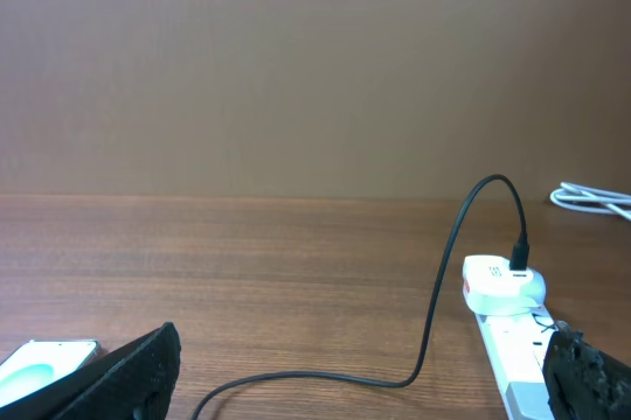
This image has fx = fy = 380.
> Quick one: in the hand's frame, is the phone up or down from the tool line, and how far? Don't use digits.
Down by seventeen centimetres
